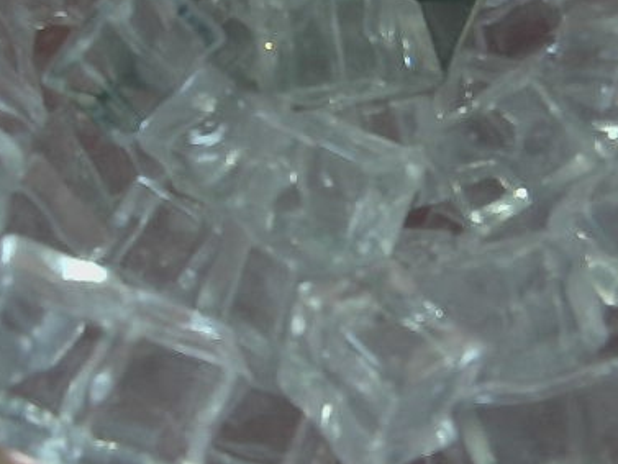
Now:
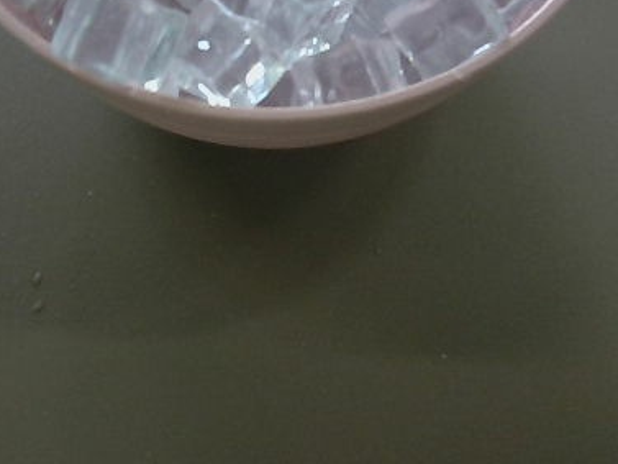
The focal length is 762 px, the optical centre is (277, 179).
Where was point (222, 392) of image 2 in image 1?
out of view
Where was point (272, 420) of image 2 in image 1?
out of view
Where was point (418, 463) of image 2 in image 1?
out of view
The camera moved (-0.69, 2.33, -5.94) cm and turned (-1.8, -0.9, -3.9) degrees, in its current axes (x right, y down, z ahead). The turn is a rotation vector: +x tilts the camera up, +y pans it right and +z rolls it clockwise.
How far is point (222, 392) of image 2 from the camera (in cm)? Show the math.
Same point in image 1: out of view, so can't triangulate
Depth ≈ 24.5 cm
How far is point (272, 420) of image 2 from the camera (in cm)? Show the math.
Same point in image 1: out of view, so can't triangulate
Depth ≈ 24.3 cm
